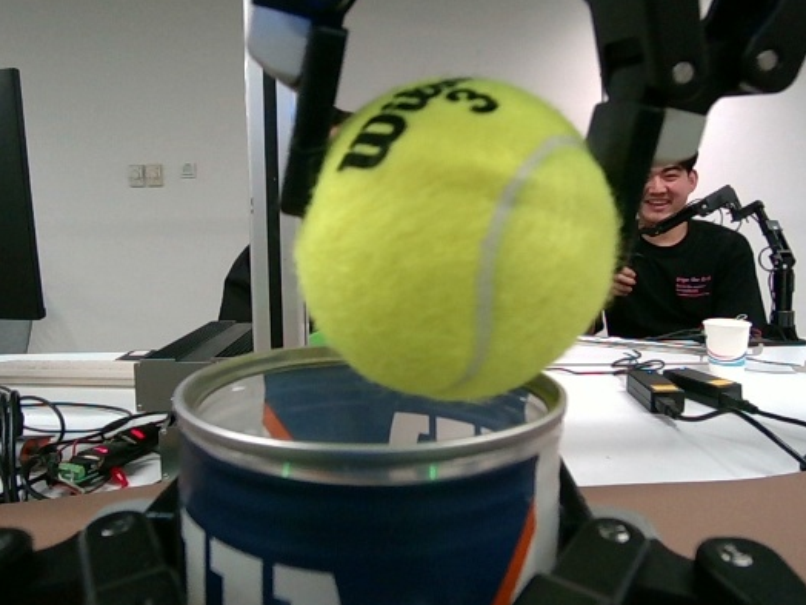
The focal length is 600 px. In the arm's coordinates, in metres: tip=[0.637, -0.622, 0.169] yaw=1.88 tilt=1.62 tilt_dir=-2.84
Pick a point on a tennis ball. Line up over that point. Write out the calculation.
Tennis ball: at (456, 251)
Spot straight below the gripper: below the image
Offset right in the image ≈ 0.017 m
Offset up in the image ≈ -0.063 m (measured parallel to the ground, though from here the point appears above the landing spot)
Image right, in the arm's axes = (cos(yaw), sin(yaw)) = (cos(1.88), sin(1.88)) = (-0.304, 0.953)
Image up, in the arm's axes = (-sin(yaw), cos(yaw)) = (-0.953, -0.304)
Move = offset right × image right + offset up × image up = 0.017 × (-0.304, 0.953) + (-0.063) × (-0.953, -0.304) = (0.055, 0.035) m
Target = tip + move = (0.637, -0.622) + (0.055, 0.035) = (0.692, -0.587) m
Distance to move = √(0.055² + 0.035²) = 0.065 m
Lined up before moving (within 0.02 m)? 0.065 ≥ 0.02, so no
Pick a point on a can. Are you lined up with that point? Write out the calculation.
Can: at (353, 504)
Spot straight below the gripper: below the image
Offset right in the image ≈ 0.001 m
Offset up in the image ≈ -0.078 m (measured parallel to the ground, though from here the point appears above the landing spot)
Image right, in the arm's axes = (cos(yaw), sin(yaw)) = (cos(1.88), sin(1.88)) = (-0.304, 0.953)
Image up, in the arm's axes = (-sin(yaw), cos(yaw)) = (-0.953, -0.304)
Move = offset right × image right + offset up × image up = 0.001 × (-0.304, 0.953) + (-0.078) × (-0.953, -0.304) = (0.074, 0.025) m
Target = tip + move = (0.637, -0.622) + (0.074, 0.025) = (0.711, -0.597) m
Distance to move = √(0.074² + 0.025²) = 0.078 m
Lined up (within 0.02 m)? 0.078 ≥ 0.02, so no
